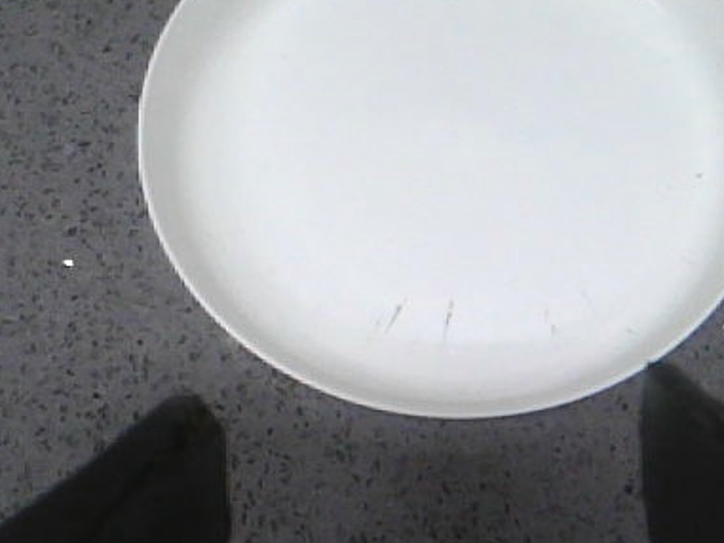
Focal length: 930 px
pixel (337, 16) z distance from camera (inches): 12.1
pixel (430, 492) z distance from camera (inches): 9.7
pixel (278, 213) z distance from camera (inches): 11.0
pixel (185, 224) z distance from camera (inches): 10.6
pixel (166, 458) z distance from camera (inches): 4.0
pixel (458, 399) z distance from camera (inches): 9.6
